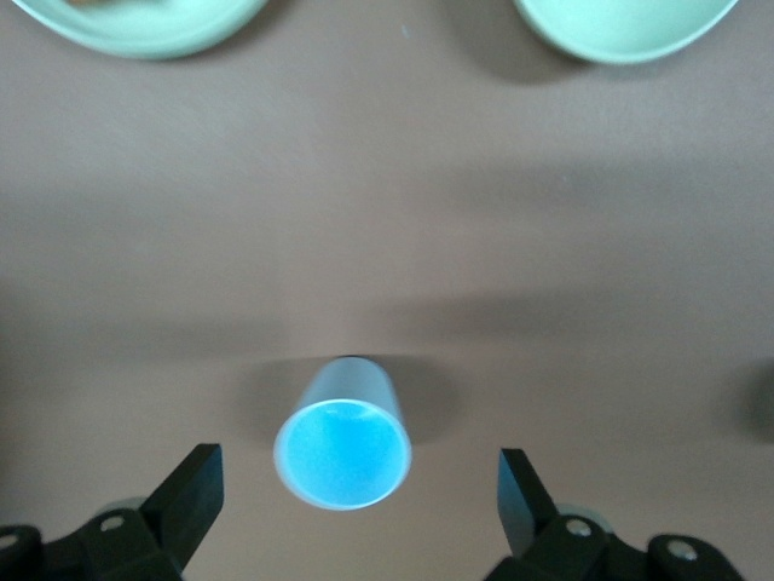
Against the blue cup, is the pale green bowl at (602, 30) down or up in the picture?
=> up
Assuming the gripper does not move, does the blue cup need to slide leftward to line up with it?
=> Nope.
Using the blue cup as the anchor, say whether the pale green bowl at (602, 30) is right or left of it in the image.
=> right
